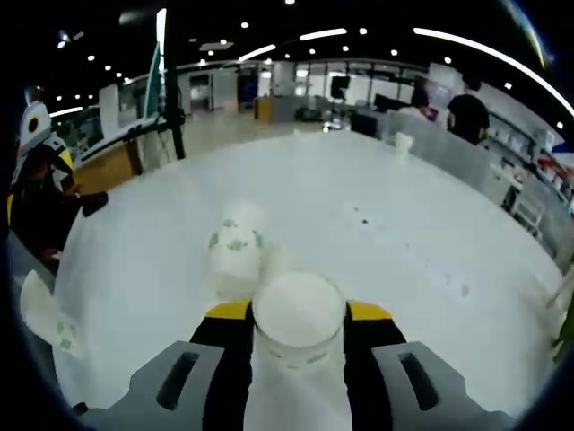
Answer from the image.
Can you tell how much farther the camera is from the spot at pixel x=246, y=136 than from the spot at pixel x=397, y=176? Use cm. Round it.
307 centimeters
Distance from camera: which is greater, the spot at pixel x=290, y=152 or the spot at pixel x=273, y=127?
The spot at pixel x=273, y=127
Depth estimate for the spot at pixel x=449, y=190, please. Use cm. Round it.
44 centimeters
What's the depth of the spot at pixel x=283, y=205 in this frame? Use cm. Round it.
32 centimeters
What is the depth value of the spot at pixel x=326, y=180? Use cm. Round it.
40 centimeters
